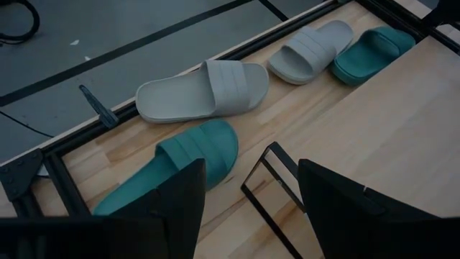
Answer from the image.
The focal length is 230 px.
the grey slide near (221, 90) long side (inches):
10.1
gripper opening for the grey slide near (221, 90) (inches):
3.7
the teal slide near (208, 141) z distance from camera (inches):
15.2
